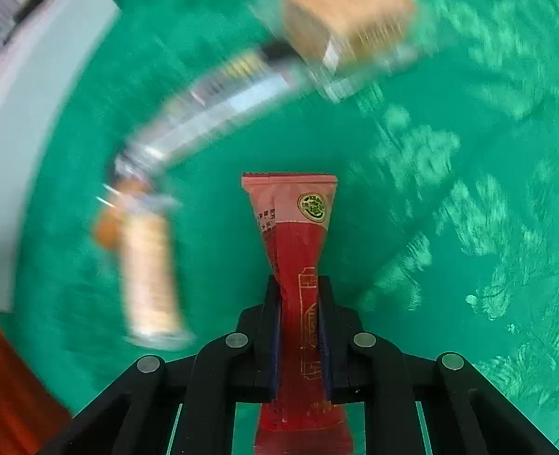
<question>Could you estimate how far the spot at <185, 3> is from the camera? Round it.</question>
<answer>10 inches</answer>
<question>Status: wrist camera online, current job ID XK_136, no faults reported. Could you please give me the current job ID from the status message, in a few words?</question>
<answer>XK_136</answer>
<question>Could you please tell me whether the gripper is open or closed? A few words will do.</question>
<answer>Mostly closed</answer>
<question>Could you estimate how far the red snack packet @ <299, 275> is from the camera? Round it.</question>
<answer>4 inches</answer>
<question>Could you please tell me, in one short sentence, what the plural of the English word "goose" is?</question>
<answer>The plural of "goose" is "geese".</answer>
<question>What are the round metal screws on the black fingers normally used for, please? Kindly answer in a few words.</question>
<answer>Fastening parts together</answer>
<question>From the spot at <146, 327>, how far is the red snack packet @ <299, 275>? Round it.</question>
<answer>4 inches</answer>
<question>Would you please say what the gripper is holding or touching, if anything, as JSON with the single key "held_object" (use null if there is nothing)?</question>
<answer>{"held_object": "red packet"}</answer>
